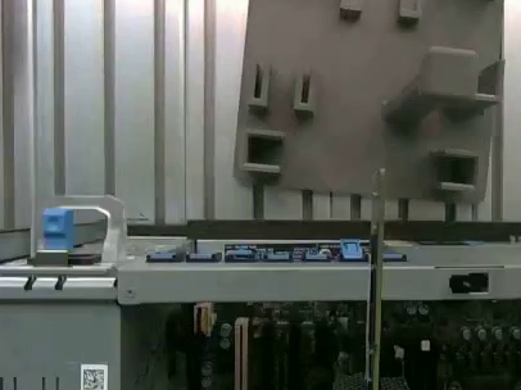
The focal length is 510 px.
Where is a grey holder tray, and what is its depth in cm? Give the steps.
Pixel: (372, 62)
Edge pixels: (245, 49), (503, 71)
Apparent size = √((503 − 245)² + (71 − 49)²) = 259 px
Physical size ≈ 20.1 cm
Depth = focal length × physical size / apparent size = 510 × 20.1 / 259 = 39.6 cm
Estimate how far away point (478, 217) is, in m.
0.425
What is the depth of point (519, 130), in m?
0.426
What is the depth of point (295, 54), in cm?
40.6
